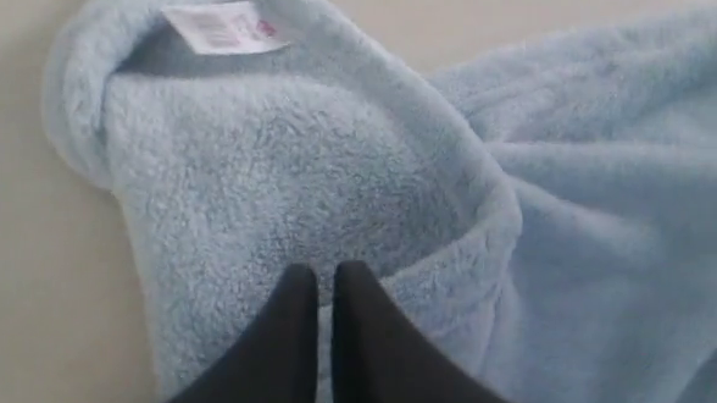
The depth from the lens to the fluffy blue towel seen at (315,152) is 20.6cm.
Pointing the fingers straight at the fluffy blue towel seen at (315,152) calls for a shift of 0.5cm to the left and 0.7cm up.
